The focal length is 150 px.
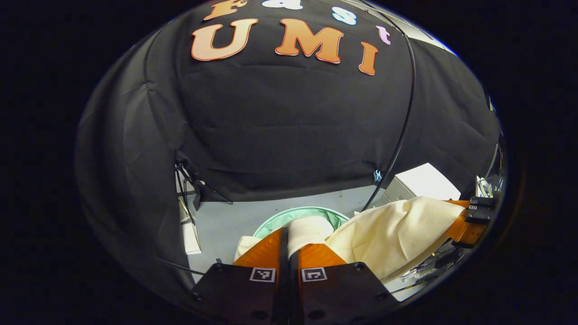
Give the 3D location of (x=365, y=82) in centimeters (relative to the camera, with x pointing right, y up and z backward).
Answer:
(39.1, 47.4, -55.1)

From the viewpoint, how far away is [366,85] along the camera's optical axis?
56.0 centimetres

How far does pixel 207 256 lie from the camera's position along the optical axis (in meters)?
0.62

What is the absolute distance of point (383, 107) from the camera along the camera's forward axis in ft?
2.08

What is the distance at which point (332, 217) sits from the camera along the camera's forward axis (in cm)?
46.0

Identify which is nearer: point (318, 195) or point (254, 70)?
point (254, 70)

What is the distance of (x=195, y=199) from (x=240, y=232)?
43.8cm

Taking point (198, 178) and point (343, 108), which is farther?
point (198, 178)

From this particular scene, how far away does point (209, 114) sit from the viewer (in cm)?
61.0

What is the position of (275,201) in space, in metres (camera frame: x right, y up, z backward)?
(-0.100, -0.327, -1.064)

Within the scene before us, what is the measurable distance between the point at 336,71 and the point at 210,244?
1.33 metres

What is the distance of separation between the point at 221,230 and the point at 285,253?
0.95 metres

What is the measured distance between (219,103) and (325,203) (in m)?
1.02

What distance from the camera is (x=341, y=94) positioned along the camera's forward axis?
60.5cm

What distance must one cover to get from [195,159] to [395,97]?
1.25 m

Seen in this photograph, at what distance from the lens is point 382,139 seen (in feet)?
2.55

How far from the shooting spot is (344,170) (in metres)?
0.95

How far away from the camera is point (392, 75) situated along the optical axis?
1.636ft

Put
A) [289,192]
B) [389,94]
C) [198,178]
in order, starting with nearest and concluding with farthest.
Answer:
[389,94]
[198,178]
[289,192]

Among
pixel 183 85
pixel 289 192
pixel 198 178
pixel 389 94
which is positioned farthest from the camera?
pixel 289 192

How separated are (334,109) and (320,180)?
0.57 meters

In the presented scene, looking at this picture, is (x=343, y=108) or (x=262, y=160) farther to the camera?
(x=262, y=160)

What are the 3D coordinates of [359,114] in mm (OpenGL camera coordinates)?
(383, 302, -678)
